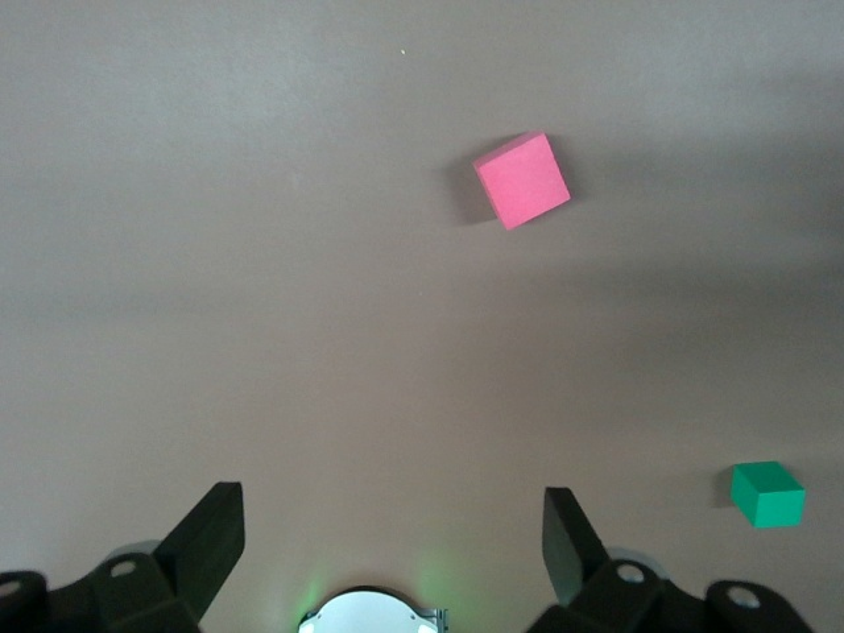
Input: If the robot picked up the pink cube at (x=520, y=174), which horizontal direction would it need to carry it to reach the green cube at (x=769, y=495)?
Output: right
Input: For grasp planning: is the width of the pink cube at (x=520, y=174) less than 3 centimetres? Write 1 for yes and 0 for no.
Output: 0
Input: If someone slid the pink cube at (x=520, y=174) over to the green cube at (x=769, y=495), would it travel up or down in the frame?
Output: down
